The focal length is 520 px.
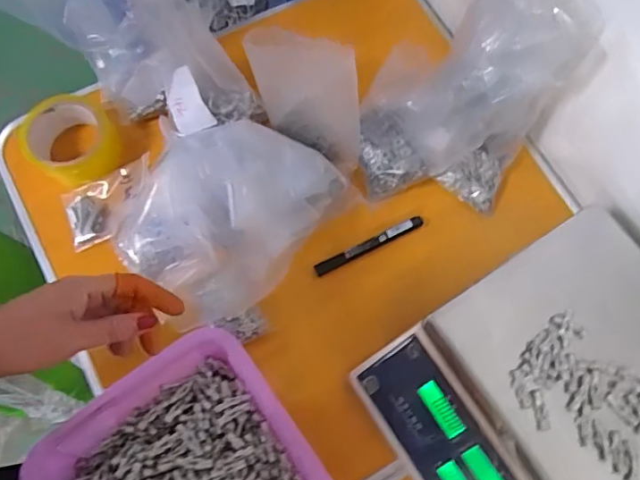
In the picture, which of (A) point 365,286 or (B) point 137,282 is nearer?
(B) point 137,282

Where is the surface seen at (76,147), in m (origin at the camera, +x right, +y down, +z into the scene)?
(-0.302, -0.116, 0.676)

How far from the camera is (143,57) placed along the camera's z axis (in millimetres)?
652

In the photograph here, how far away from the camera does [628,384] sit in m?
0.448

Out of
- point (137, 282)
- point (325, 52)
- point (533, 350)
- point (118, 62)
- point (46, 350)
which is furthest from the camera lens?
point (118, 62)

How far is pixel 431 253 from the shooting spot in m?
0.618

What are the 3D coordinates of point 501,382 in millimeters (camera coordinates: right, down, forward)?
(170, 133, 465)

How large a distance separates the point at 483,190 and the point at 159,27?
1.422ft

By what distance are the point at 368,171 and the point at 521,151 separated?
0.190 meters

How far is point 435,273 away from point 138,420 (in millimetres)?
358

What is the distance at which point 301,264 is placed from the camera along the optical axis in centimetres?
60.7

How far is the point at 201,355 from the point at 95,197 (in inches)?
9.86

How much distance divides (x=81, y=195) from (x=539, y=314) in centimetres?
53.7

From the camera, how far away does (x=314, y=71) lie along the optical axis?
0.544 m

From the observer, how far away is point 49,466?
493mm

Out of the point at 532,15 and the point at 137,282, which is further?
the point at 532,15

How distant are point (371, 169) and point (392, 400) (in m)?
0.268

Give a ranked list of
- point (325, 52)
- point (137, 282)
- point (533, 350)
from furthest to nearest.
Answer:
point (325, 52) → point (533, 350) → point (137, 282)

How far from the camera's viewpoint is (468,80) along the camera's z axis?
557 mm

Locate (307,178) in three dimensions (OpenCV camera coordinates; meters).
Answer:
(-0.013, -0.069, 0.579)

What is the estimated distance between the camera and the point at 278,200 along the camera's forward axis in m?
0.561

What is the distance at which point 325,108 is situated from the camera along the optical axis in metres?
0.590

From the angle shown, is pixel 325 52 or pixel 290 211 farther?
pixel 290 211
